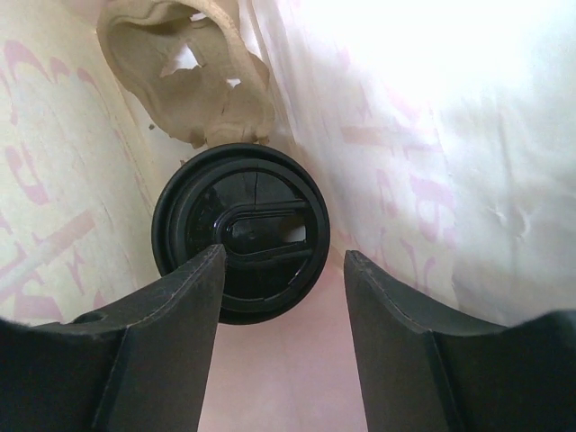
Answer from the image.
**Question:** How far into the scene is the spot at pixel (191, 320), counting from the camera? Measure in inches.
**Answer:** 4.0 inches

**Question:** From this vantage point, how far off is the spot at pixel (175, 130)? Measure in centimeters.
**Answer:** 25.7 centimeters

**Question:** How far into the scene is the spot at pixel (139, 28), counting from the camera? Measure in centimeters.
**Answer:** 21.4 centimeters

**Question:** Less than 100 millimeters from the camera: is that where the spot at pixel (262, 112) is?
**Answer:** No

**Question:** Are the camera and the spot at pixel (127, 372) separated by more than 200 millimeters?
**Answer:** No

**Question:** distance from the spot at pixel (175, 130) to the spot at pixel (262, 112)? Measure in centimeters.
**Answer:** 6.7 centimeters

